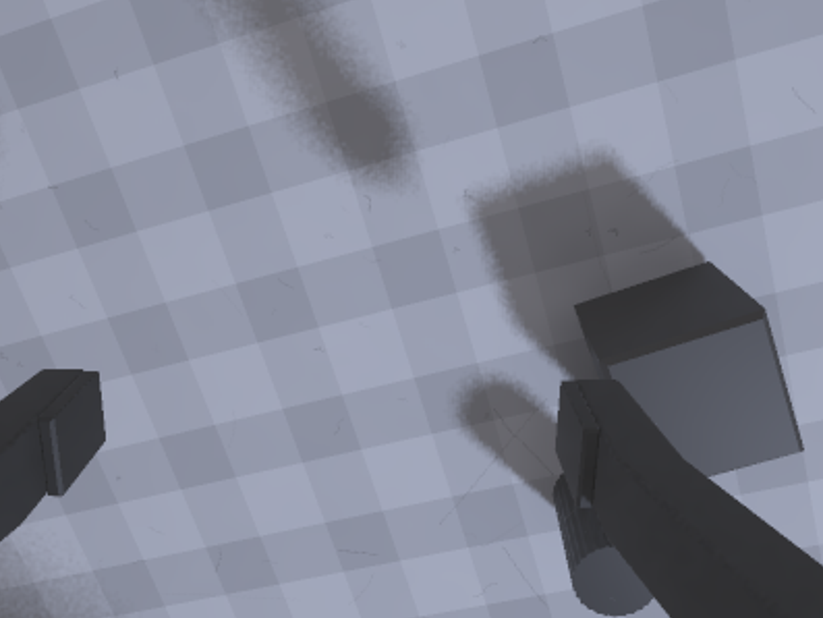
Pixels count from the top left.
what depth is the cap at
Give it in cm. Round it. 14 cm.
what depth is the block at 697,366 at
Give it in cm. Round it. 13 cm.
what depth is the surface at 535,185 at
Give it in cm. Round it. 15 cm.
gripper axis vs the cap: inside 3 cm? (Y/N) N.
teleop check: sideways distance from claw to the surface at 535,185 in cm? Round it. Right by 4 cm.
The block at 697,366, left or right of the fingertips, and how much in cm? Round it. Right by 7 cm.
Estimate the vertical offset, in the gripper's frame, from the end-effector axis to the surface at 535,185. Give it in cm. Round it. Up by 3 cm.
